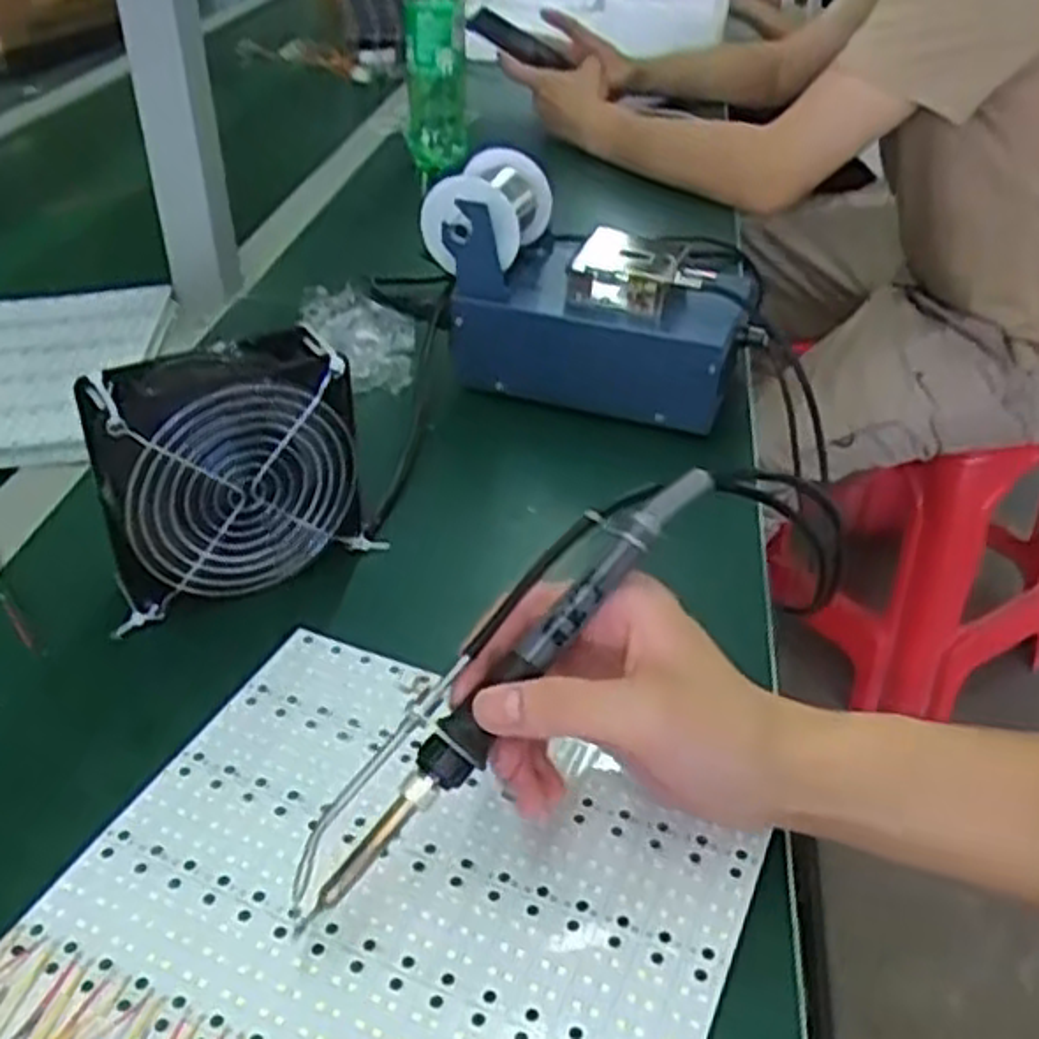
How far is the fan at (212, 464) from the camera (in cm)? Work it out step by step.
Edge pixels: (101, 505), (356, 448)
Actual size ≈ 12.8 cm
Size in pixels = √((356 - 101)² + (505 - 448)²) = 261 px
Focal length ≈ 1060 px
Distance from the camera = focal length · actual size / size in pixels = 1060 · 12.8 / 261 = 52.0 cm
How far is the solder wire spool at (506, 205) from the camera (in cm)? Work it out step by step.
Edge pixels: (420, 210), (552, 210)
Actual size ≈ 8.4 cm
Size in pixels = 552 - 420 = 132 px
Distance from the camera = focal length · actual size / size in pixels = 1060 · 8.4 / 132 = 67.5 cm
